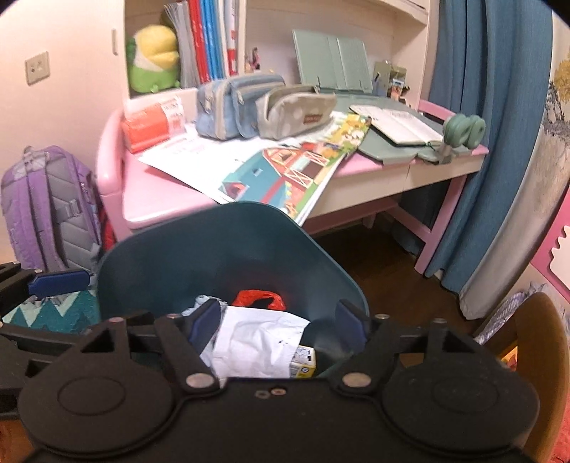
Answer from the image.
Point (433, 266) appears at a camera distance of 109.5 cm.
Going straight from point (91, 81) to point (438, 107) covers 119.4 cm.
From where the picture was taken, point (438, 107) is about 81.2 cm away.
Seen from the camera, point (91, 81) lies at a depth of 49.2 cm.
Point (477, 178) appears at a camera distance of 78.5 cm.
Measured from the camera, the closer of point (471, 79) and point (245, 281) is point (245, 281).
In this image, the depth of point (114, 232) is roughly 33.9 cm.
